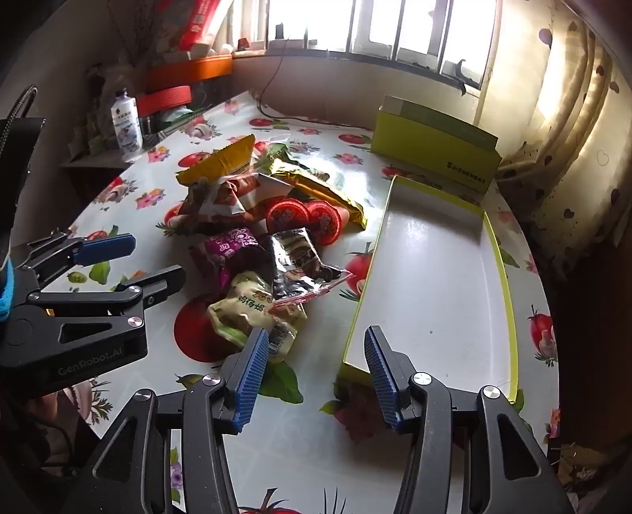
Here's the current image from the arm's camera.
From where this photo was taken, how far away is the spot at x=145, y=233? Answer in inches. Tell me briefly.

That's 10.1 inches.

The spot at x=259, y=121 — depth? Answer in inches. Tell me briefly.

That's 21.7 inches.

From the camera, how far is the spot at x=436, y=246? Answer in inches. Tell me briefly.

The spot at x=436, y=246 sits about 10.9 inches away.

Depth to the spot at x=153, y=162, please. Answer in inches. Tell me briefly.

Roughly 15.1 inches.

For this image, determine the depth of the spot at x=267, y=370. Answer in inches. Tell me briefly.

I'd say 6.8 inches.

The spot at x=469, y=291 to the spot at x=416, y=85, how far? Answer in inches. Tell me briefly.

I'd say 25.7 inches.

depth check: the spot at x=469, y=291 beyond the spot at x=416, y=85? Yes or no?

no

